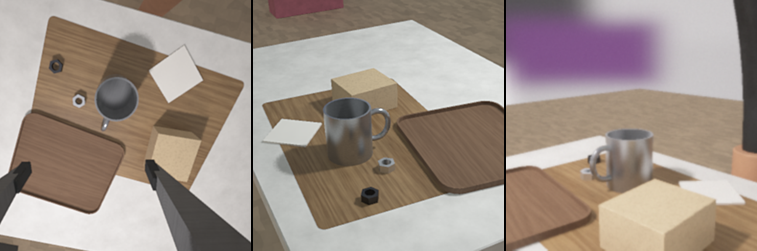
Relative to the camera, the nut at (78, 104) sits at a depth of 45 centimeters.
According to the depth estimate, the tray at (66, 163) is 50 centimeters from the camera.
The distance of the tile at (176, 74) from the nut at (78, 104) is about 22 centimeters.
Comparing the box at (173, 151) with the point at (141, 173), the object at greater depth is the point at (141, 173).
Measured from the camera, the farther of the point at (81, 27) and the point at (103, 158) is the point at (103, 158).
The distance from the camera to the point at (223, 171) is 55 centimeters.
